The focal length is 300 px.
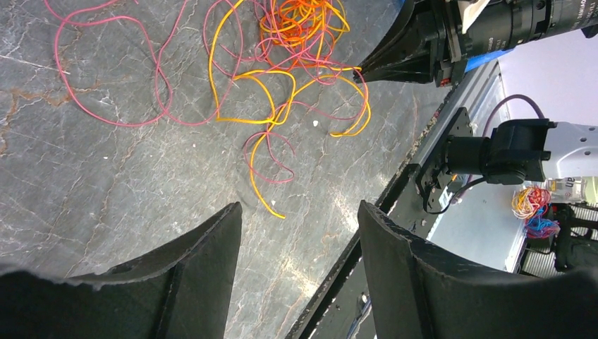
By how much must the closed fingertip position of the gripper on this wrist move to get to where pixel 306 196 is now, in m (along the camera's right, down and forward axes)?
(0.005, 0.010, 0.184)

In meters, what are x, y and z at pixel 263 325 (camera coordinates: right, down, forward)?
(-0.041, 0.158, 0.307)

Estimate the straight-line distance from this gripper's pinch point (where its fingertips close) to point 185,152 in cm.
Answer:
13.8

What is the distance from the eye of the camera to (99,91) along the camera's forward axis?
0.205 meters

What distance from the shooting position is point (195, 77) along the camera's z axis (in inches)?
9.68

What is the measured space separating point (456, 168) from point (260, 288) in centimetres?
37.6

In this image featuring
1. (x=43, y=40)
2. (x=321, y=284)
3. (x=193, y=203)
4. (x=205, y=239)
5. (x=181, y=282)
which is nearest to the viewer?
(x=181, y=282)

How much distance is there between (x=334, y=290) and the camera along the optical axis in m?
0.377

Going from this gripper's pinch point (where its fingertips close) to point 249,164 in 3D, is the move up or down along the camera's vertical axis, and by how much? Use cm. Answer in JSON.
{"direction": "up", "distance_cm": 2.4}

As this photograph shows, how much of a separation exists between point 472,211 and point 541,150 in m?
0.261

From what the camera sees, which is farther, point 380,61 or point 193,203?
point 380,61

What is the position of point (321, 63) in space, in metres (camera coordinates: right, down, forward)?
(0.019, -0.116, 0.333)

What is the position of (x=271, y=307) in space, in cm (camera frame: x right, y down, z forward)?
(-3.3, 14.2, 31.3)

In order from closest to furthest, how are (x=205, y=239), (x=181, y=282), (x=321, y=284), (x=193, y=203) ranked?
1. (x=181, y=282)
2. (x=205, y=239)
3. (x=193, y=203)
4. (x=321, y=284)

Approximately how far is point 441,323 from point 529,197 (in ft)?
2.959

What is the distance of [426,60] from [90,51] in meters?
0.270

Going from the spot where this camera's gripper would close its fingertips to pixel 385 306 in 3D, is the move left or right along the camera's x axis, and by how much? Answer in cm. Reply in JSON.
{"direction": "right", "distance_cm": 2.9}

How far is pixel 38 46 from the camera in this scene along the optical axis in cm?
18.3

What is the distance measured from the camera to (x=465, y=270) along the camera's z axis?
67 millimetres

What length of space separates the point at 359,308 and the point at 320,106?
0.268m

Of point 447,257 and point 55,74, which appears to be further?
point 55,74

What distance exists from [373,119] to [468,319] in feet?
1.190

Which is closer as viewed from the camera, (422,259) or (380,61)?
(422,259)

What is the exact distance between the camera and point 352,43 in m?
0.363

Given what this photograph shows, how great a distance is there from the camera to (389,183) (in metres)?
0.436

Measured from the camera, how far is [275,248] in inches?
12.24

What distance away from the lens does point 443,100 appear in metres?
0.522
